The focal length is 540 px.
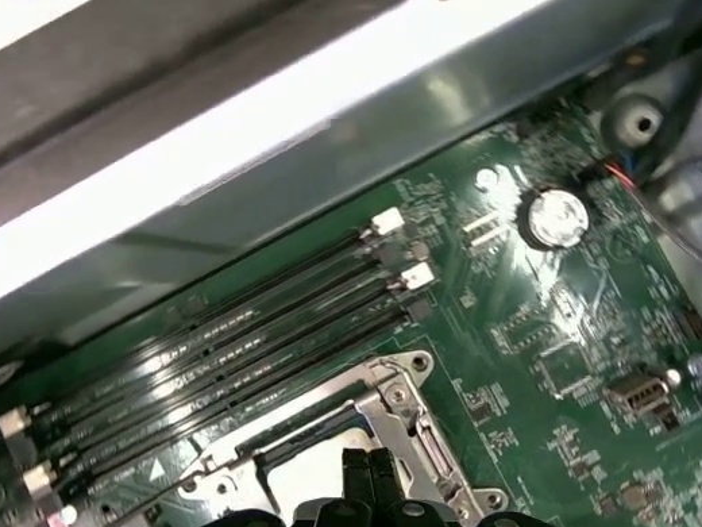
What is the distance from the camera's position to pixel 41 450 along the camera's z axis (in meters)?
0.175

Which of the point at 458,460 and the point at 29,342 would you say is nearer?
the point at 29,342

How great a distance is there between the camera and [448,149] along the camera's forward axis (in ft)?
0.631

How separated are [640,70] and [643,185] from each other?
59 mm

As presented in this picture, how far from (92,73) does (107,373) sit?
0.562ft

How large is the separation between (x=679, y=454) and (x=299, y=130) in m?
0.208

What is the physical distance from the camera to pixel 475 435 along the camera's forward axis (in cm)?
19.3

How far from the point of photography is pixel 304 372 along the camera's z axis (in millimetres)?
191

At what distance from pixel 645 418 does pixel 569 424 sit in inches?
1.09

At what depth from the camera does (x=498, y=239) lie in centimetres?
19.5

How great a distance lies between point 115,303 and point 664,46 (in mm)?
184

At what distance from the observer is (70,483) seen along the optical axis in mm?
180

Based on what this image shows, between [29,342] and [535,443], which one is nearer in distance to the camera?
[29,342]

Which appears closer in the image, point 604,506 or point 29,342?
point 29,342

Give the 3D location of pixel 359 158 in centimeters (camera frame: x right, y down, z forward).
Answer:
(0.2, -2.9, 14.6)

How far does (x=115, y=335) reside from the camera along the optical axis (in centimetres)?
19.2

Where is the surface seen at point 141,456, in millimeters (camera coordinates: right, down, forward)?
(-76, 70, 191)

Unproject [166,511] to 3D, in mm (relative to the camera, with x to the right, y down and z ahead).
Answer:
(-67, 90, 191)

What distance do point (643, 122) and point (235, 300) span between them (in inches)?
6.69

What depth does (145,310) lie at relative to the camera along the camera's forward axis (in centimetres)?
19.2

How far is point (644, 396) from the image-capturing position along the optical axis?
0.594ft
